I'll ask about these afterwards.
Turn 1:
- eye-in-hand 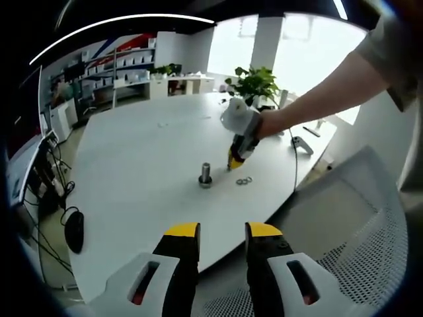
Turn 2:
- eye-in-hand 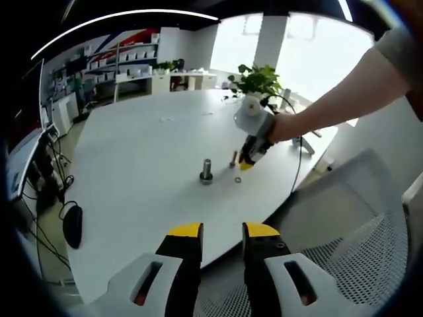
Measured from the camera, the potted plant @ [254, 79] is 873 mm away.
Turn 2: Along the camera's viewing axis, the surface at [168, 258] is 60 mm out.
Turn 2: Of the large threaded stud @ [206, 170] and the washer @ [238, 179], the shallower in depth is the large threaded stud.
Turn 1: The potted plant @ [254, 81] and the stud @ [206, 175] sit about 874 mm from each other.
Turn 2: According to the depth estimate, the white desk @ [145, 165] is 376 mm from the camera.
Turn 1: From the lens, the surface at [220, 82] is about 3769 mm away.
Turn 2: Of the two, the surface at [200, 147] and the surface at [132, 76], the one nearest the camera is the surface at [200, 147].
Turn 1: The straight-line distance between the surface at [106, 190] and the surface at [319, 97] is 572 mm.
